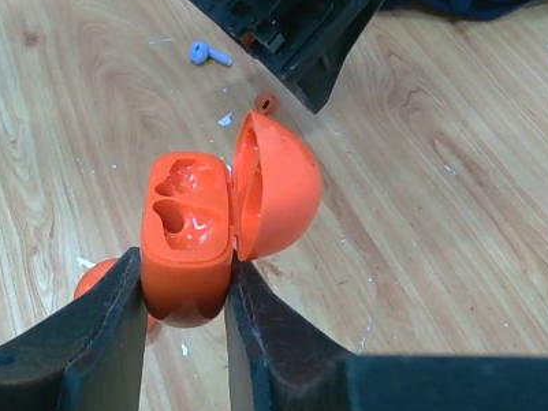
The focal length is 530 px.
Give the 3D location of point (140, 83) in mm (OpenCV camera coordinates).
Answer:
(-101, -92, 390)

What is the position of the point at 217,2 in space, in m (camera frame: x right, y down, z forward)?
(-0.029, -0.106, 0.272)

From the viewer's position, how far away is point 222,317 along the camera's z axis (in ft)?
1.021

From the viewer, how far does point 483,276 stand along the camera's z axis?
345mm

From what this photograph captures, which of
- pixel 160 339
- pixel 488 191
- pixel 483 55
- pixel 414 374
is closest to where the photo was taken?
pixel 414 374

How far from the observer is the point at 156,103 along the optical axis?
0.382 metres

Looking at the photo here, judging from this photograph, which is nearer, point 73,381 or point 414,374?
point 414,374

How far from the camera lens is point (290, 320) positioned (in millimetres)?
96

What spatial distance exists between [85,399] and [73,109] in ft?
1.114

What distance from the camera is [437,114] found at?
16.03 inches

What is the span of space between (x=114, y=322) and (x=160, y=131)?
293 mm

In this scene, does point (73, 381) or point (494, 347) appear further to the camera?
point (494, 347)

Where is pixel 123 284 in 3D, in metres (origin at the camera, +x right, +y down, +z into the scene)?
(-0.032, 0.017, 0.112)

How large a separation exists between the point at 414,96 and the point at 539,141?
92 millimetres

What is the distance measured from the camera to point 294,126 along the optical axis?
385 millimetres

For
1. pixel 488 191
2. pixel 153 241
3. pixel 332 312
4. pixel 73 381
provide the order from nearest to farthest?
pixel 73 381
pixel 153 241
pixel 332 312
pixel 488 191

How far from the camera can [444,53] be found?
43.9 centimetres

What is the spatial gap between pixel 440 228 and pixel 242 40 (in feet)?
0.593

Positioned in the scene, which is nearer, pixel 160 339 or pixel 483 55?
pixel 160 339

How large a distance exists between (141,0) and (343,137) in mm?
208

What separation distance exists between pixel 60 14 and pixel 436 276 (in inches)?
13.72

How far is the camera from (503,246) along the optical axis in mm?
358

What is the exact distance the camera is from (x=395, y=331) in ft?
1.051
